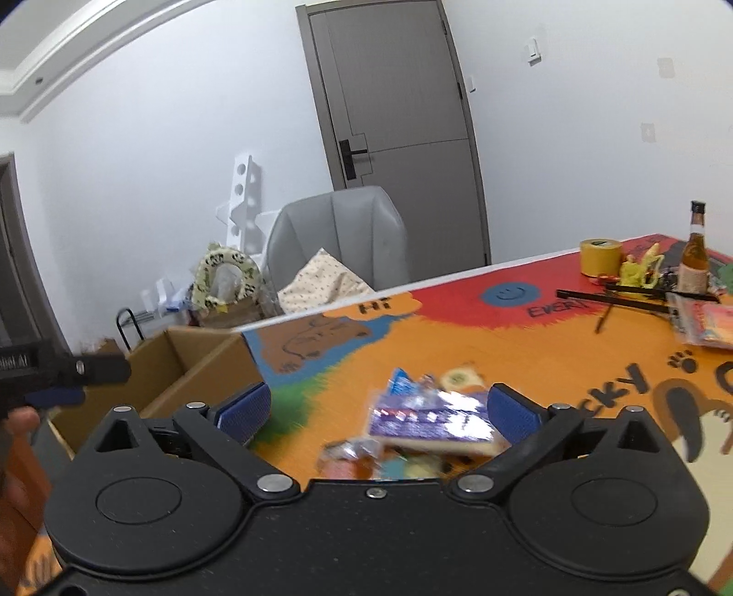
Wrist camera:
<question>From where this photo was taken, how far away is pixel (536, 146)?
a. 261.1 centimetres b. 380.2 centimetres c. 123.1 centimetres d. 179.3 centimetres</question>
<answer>c</answer>
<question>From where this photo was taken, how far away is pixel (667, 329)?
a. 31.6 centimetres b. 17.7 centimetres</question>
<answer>a</answer>
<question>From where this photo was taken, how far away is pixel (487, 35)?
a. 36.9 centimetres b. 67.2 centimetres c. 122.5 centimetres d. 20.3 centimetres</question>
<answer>c</answer>
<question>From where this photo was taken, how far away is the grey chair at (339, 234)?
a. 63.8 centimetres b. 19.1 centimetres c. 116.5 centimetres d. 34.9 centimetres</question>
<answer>c</answer>
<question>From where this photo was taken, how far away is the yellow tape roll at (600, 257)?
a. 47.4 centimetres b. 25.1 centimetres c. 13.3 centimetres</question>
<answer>a</answer>
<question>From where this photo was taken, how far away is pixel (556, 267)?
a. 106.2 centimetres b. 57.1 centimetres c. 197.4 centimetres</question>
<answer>b</answer>
